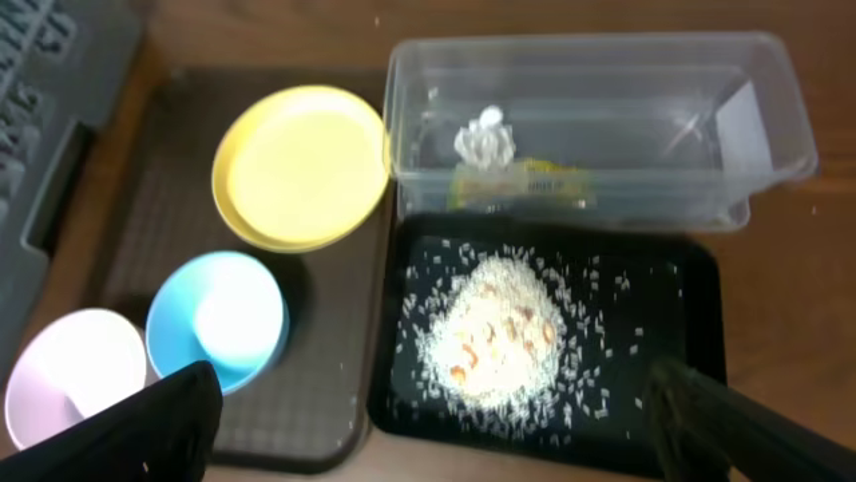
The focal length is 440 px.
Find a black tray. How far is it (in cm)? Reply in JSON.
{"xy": [670, 300], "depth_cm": 38.2}
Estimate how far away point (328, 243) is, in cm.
42.3
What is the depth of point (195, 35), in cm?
54.5
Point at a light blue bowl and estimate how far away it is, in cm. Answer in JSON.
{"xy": [224, 276], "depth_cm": 40.2}
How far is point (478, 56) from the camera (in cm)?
38.4
